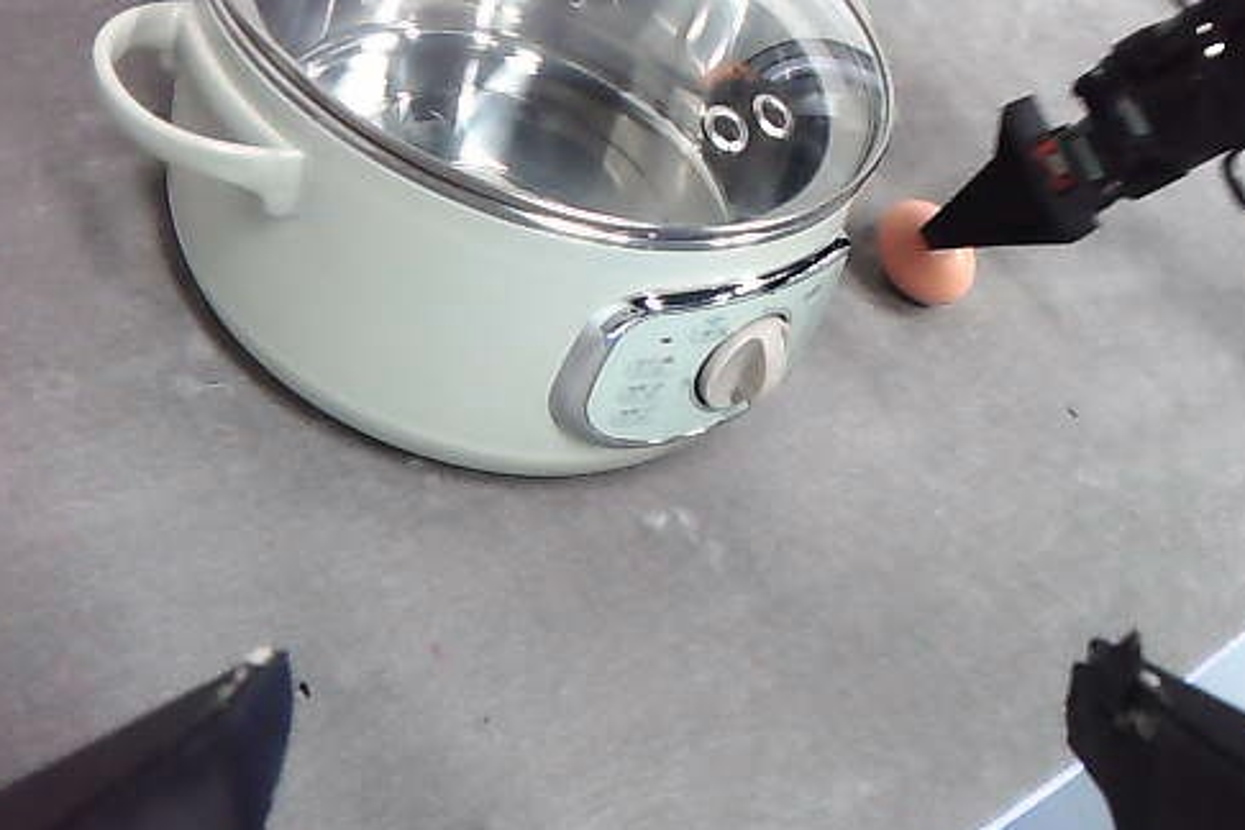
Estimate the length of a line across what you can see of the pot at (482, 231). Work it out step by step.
Real size ≈ 23.0 cm
Edge pixels: (154, 154), (879, 154)
Apparent size = 879 − 154 = 725 px
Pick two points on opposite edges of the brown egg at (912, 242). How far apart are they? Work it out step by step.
Real size ≈ 5.7 cm
Edge pixels: (887, 211), (958, 298)
Apparent size = √((958 − 887)² + (298 − 211)²) = 112 px
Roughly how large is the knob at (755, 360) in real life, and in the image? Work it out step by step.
Real size ≈ 3.5 cm
Edge pixels: (700, 393), (787, 343)
Apparent size = √((787 − 700)² + (393 − 343)²) = 100 px
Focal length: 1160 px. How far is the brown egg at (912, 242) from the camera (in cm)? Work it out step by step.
Distance from the camera = focal length × real size / apparent size = 1160 × 5.7 / 112 = 59.0 cm
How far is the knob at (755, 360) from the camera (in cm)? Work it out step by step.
Distance from the camera = focal length × real size / apparent size = 1160 × 3.5 / 100 = 40.6 cm
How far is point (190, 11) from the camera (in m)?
0.350
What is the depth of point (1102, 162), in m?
0.487
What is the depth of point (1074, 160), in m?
0.491
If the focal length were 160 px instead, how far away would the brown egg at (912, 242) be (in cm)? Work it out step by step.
Distance from the camera = focal length × real size / apparent size = 160 × 5.7 / 112 = 8.1 cm
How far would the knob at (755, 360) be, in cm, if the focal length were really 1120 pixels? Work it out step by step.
Distance from the camera = focal length × real size / apparent size = 1120 × 3.5 / 100 = 39.2 cm
